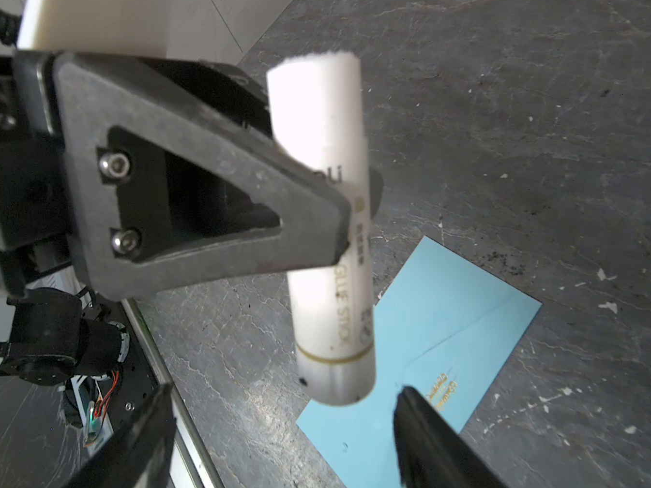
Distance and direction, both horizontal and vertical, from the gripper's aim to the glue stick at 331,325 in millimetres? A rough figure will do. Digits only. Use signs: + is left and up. [-14, 23]
